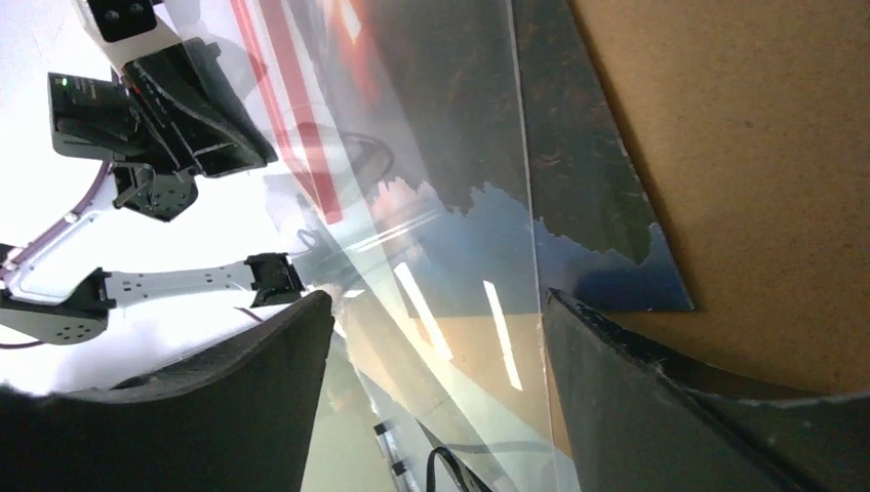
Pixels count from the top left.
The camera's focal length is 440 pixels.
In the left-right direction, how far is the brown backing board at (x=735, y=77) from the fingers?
Right 2.1 in

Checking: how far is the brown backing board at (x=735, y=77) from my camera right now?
3.0 in

